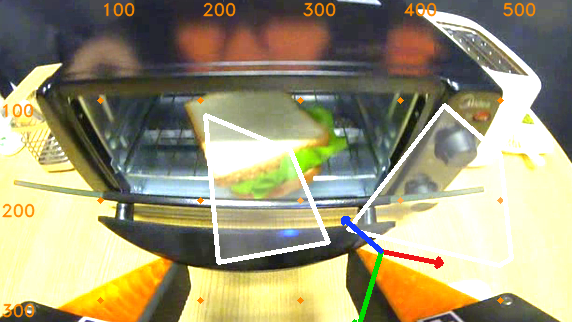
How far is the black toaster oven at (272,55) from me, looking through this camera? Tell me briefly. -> Close to 17.1 cm.
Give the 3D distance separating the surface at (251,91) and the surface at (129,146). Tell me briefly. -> About 16.0 cm, straight-line.
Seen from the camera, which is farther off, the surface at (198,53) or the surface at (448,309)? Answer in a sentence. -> The surface at (198,53), it's more distant.
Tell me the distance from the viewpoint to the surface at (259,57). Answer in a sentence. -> It's about 17.0 cm away.
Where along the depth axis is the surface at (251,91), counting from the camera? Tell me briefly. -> 16.3 cm or so.
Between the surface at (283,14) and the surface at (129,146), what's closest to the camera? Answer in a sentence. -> That would be the surface at (283,14).
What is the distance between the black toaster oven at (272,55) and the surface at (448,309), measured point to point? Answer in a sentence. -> I'd say 17.2 cm.
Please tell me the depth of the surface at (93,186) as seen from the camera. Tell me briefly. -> 23.0 cm or so.
